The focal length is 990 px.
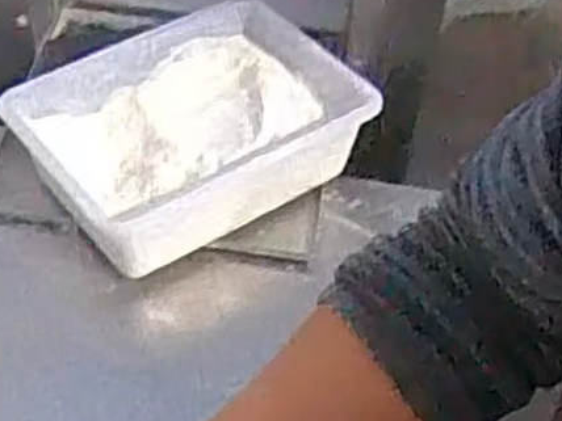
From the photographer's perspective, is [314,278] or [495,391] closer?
[495,391]

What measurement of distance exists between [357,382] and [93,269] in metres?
0.554

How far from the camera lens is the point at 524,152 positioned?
0.427 meters

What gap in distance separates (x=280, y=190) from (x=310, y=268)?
8.7 centimetres

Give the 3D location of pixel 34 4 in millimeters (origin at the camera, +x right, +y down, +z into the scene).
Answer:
(-289, -241, 1160)

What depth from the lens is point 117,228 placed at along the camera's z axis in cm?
88.4

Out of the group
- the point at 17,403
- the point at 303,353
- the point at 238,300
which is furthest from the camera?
the point at 238,300

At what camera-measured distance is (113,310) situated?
945 mm

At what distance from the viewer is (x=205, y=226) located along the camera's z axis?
0.944 metres

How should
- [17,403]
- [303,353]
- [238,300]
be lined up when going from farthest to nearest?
[238,300] > [17,403] > [303,353]

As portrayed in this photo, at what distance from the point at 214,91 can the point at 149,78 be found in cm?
7.4

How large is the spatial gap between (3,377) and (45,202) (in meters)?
0.199

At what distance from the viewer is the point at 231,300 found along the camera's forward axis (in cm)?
97.7

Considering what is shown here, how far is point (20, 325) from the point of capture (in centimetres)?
90.5

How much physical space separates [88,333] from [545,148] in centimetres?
60.7

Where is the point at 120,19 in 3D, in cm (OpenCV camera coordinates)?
(-19.9, -23.5, 122.6)

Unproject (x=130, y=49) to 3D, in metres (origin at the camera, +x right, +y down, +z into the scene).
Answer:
(-0.156, -0.167, 1.030)

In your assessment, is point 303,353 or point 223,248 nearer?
point 303,353

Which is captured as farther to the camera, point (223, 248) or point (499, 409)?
point (223, 248)

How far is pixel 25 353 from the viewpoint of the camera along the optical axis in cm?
89.9

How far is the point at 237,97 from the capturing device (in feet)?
3.385

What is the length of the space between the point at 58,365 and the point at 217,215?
0.206m

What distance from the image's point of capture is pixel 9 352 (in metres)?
0.893
